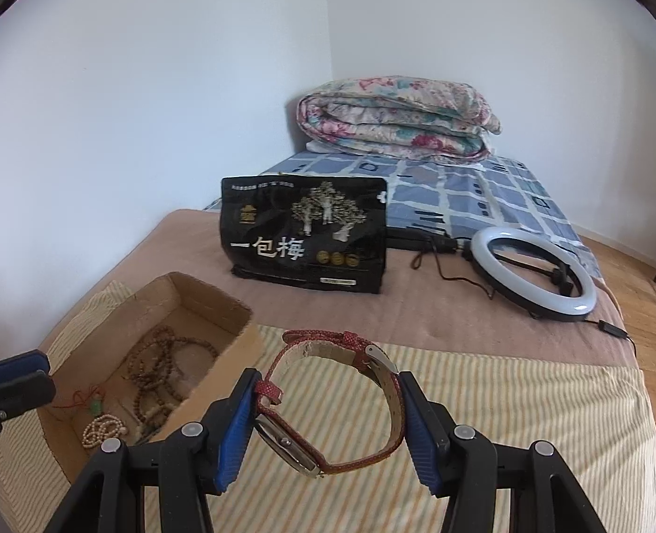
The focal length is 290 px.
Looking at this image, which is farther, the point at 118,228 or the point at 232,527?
the point at 118,228

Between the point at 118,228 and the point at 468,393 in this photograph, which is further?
the point at 118,228

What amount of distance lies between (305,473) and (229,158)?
86.6 cm

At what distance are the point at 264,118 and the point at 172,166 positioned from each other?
0.43m

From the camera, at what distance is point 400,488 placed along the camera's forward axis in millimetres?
182

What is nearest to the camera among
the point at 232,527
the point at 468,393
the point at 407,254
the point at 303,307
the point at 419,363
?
the point at 232,527

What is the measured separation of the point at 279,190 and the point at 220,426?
335mm

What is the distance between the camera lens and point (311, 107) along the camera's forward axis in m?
0.97

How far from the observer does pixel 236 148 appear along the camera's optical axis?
80.9cm

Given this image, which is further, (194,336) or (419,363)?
(194,336)

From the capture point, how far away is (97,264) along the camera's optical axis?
455 millimetres

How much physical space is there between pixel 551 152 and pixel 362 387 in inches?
62.16

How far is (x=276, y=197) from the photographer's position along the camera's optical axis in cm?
37.8

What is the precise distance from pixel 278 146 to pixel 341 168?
0.29 metres

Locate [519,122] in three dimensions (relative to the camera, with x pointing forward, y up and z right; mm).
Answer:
(1089, 760, 955)

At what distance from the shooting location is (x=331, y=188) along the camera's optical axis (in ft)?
1.15

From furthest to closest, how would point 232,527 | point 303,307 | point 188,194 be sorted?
point 188,194 > point 303,307 > point 232,527

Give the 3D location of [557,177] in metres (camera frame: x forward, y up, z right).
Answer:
(1.137, 0.524, 1.226)

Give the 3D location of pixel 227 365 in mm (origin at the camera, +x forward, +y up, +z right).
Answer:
(245, -90, -94)

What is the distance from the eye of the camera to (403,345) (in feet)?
1.03

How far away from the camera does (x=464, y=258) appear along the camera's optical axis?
44.8 cm

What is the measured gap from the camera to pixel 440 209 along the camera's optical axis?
25.34 inches

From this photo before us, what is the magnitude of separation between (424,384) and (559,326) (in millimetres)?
246
